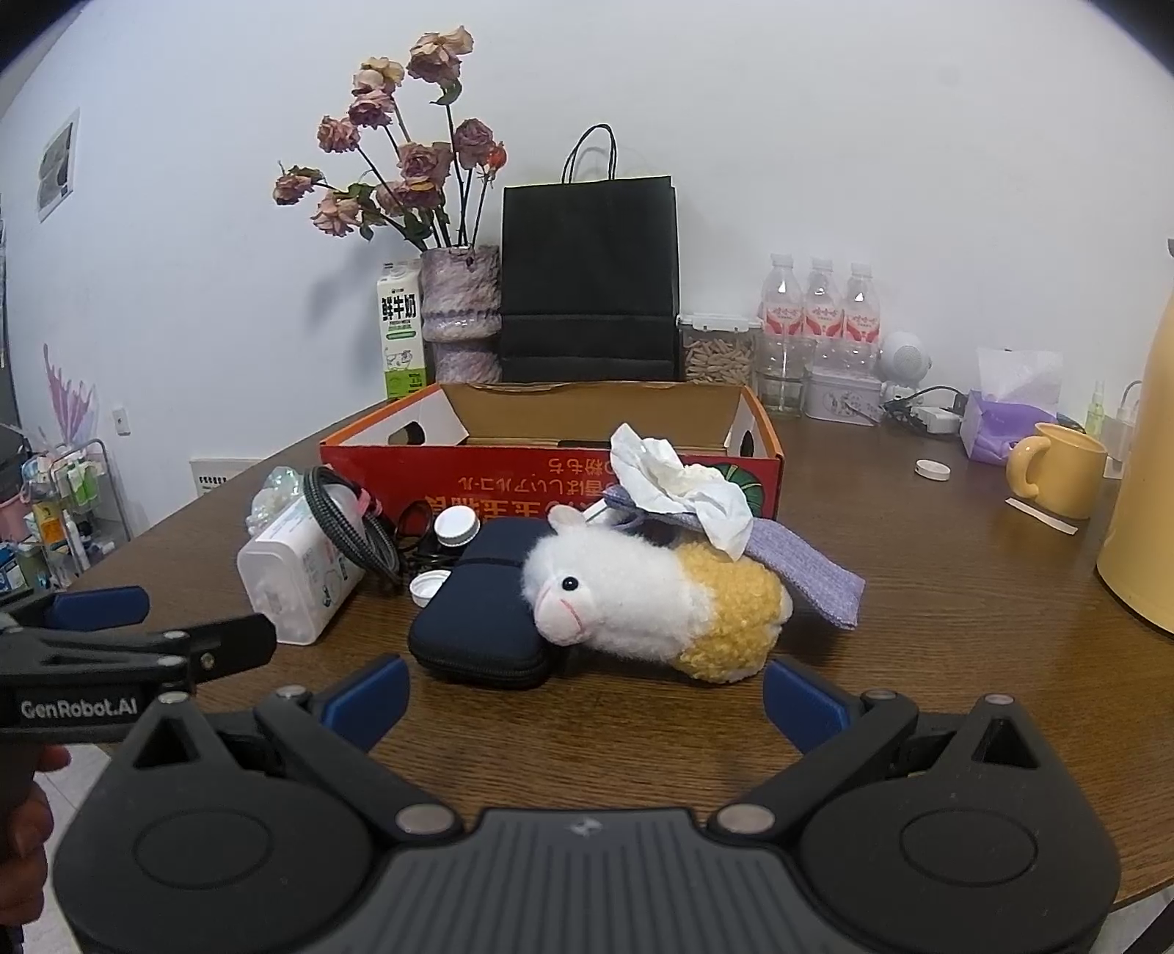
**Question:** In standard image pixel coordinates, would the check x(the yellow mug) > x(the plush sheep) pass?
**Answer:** yes

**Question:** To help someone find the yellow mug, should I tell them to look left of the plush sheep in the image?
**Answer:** no

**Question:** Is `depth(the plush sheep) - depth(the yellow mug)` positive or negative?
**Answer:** negative

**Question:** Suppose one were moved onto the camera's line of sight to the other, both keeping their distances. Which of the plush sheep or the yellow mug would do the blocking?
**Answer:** the plush sheep

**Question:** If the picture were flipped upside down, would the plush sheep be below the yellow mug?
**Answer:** no

